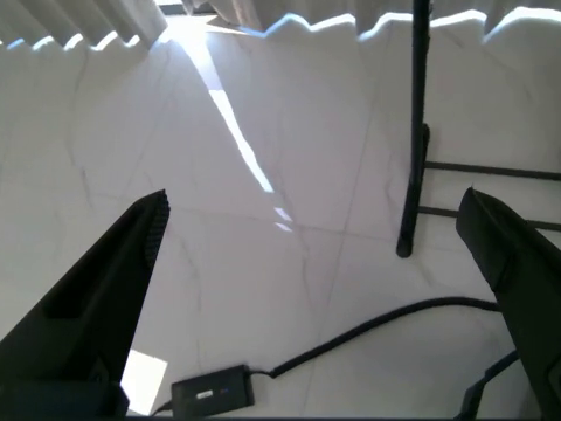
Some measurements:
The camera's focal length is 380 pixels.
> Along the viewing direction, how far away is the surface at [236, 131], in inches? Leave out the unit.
52.1
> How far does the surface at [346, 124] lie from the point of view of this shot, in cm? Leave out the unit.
121.7
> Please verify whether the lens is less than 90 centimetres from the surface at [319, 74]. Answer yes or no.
no
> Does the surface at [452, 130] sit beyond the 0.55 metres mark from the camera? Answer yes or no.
yes
